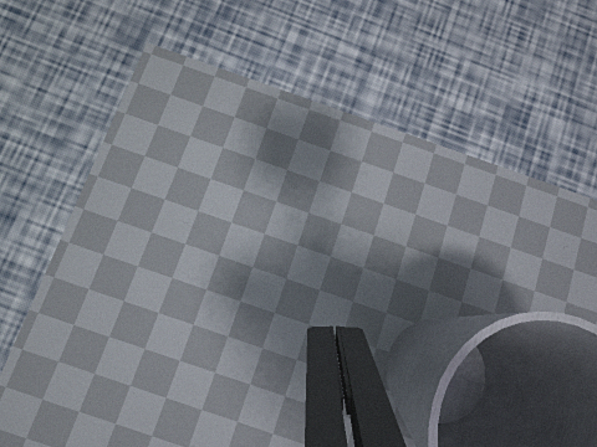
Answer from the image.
Which one is closer up, the surface at (433,20) or the cup located at (508,389)?
A. the cup located at (508,389)
B. the surface at (433,20)
Answer: A. the cup located at (508,389)
Find the depth of the surface at (131,130).
A. 22.1 centimetres
B. 10.1 centimetres
Answer: A. 22.1 centimetres
How far away from the viewer does the surface at (265,175) sit?
A. 22.2 centimetres
B. 9.2 centimetres
C. 14.3 centimetres
Answer: A. 22.2 centimetres
In three-dimensional space, how far apart are the surface at (131,130) and the cup located at (508,389)?
A. 16.8 centimetres
B. 25.3 centimetres
C. 11.2 centimetres
Answer: B. 25.3 centimetres
Tell me the distance between the camera and the surface at (116,37).
A. 93.8 centimetres
B. 22.9 centimetres
C. 189.6 centimetres
D. 46.4 centimetres
Answer: B. 22.9 centimetres
What depth would a depth sensor at the camera report for the surface at (484,167)?
A. 23.1 centimetres
B. 5.8 centimetres
C. 11.6 centimetres
D. 2.9 centimetres
Answer: A. 23.1 centimetres
